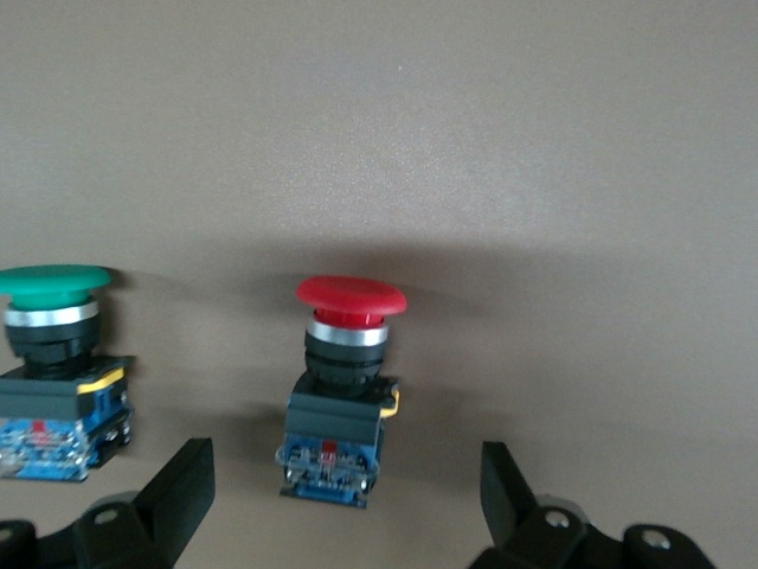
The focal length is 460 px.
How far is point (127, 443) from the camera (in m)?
0.194
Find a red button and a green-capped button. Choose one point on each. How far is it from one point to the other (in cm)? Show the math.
Red button: at (346, 301), depth ≈ 15.3 cm
Green-capped button: at (43, 287), depth ≈ 15.7 cm
Offset in the image plane ≈ 10.6 cm
Depth offset = 15.7 − 15.3 = 0.4 cm
Straight-line distance = √(offset in the image plane² + depth offset²) = √(10.6² + 0.4²) = 10.6 cm
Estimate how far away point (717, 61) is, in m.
0.163
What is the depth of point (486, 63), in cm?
16.8
